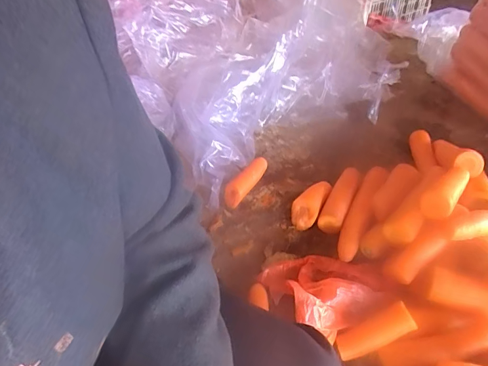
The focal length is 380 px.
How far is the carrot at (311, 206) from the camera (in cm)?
65.7
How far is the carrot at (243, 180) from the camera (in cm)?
70.6
